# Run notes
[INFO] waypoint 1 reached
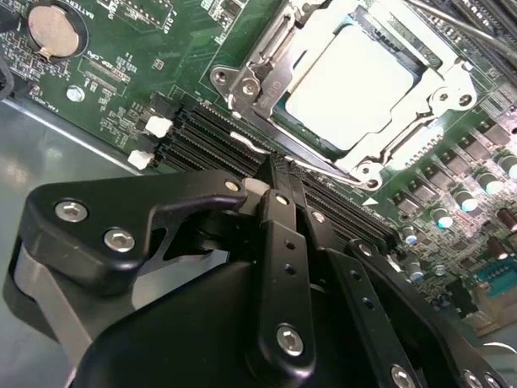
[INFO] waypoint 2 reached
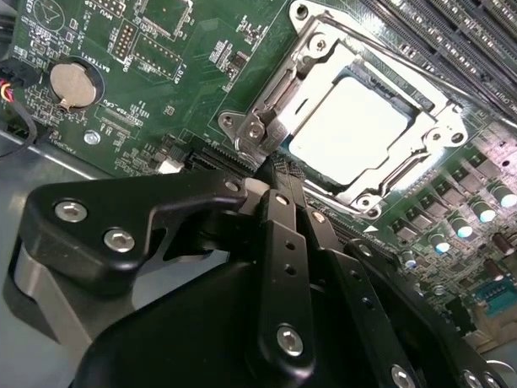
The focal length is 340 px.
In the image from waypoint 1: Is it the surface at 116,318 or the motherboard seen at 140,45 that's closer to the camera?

surface at 116,318

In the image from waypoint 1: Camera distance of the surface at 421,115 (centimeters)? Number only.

15.2

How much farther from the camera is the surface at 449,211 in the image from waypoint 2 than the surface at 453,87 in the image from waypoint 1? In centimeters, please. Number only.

4.2

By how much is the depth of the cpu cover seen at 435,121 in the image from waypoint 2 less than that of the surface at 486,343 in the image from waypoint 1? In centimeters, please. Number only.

4.8

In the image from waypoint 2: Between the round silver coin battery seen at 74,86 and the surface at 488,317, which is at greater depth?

surface at 488,317

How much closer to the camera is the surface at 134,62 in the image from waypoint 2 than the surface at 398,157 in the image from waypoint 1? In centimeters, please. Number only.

2.2

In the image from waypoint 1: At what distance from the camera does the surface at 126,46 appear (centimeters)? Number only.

14.2

